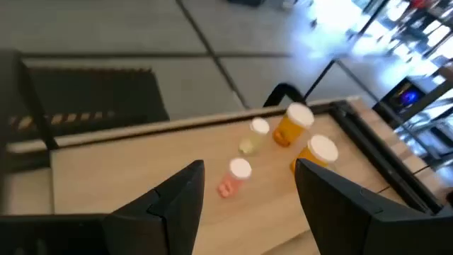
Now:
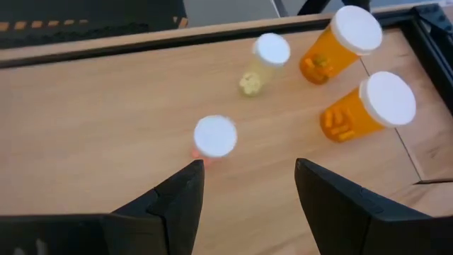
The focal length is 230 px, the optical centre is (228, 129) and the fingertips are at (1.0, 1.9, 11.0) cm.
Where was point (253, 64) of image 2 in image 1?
[249, 135]
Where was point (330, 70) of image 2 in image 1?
[291, 138]
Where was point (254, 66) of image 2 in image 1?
[250, 136]
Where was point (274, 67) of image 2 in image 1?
[262, 135]
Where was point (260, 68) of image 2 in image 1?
[254, 136]
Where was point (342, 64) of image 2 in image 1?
[296, 134]
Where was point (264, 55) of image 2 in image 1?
[256, 130]
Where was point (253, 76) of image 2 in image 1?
[248, 142]
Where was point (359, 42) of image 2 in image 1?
[302, 120]
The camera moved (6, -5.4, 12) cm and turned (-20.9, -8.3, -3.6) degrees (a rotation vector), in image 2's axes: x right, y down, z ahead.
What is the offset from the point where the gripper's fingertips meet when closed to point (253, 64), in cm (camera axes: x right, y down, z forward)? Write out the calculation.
Same point in image 1: (249, 135)
Lens distortion: small
Corrected for the turn = (249, 135) rotated by (20.9, 8.3, 3.6) degrees = (288, 50)
Parallax in x = 288 - 253 = 35 px
Pixels from centre = 288 - 228 = 60 px
Depth = (focal length * move right - pixels from centre * move ahead) / parallax = (230 * 6 - 60 * 12) / 35 = (1380 - 720) / 35 = 660 / 35 = 18.9 cm
Right of the camera = (x - centre x) * depth / focal length = (253 - 228) * 18.9 / 230 = 2.1 cm
Down from the camera = (y - centre y) * depth / focal length = (64 - 129) * 18.9 / 230 = -5.3 cm
Offset = (right, down, depth) - fingertips = (2.1, -5.3, 18.9) - (1.0, 1.9, 11.0) = (1.1, -7.2, 7.9) cm
Between the fingers? no
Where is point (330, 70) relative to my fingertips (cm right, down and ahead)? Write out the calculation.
Same point in image 1: (291, 138)
Lens distortion: small
Corrected for the turn = (291, 138) rotated by (20.9, 8.3, 3.6) degrees = (335, 55)
Parallax in y = 55 - 70 = -15 px
Pixels from centre = 55 - 129 = -74 px
Depth = (focal length * move down - pixels from centre * move ahead) / parallax = (230 * (-5.4) - (-74) * 12) / (-15) = (-1242 - (-888)) / (-15) = -354 / (-15) = 23.6 cm
Right of the camera = (x - centre x) * depth / focal length = (330 - 228) * 23.6 / 230 = 10.5 cm
Down from the camera = (y - centre y) * depth / focal length = (70 - 129) * 23.6 / 230 = -6.1 cm
Offset = (right, down, depth) - fingertips = (10.5, -6.1, 23.6) - (1.0, 1.9, 11.0) = (9.5, -8.0, 12.6) cm
Between the fingers? no
